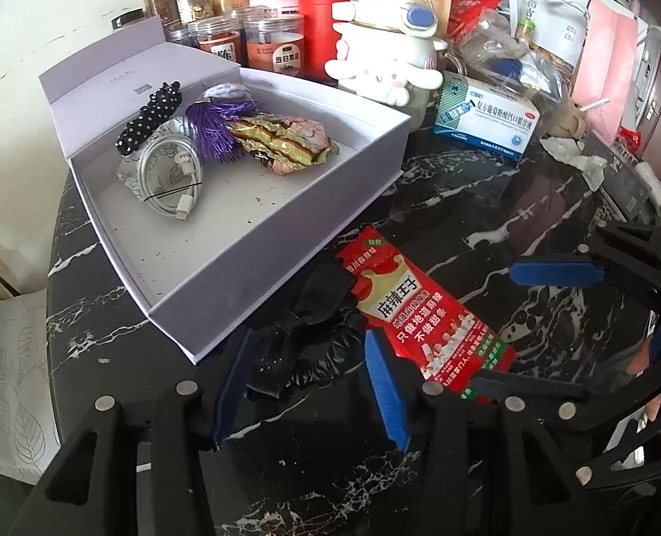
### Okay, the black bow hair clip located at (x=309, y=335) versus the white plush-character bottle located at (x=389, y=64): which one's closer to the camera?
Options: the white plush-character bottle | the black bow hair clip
the black bow hair clip

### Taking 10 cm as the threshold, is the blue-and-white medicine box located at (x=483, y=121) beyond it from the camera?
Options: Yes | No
Yes

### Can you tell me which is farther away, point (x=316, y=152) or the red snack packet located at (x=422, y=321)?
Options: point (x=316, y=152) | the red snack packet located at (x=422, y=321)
point (x=316, y=152)

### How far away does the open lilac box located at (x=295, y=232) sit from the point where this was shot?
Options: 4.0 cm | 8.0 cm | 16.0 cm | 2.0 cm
16.0 cm

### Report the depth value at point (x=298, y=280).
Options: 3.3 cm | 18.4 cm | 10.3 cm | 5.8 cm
18.4 cm

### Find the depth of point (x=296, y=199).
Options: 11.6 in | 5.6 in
5.6 in

